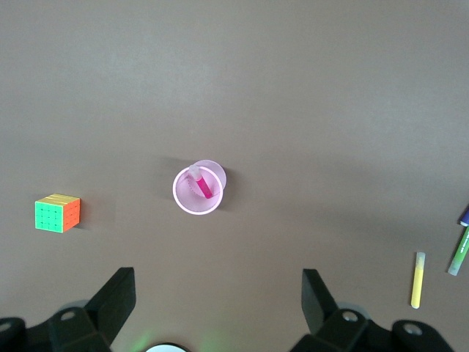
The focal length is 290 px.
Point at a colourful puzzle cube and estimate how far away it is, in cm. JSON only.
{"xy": [57, 213], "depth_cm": 57.2}
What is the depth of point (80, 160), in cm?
60.6
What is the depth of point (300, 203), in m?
0.596
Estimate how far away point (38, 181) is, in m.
0.621
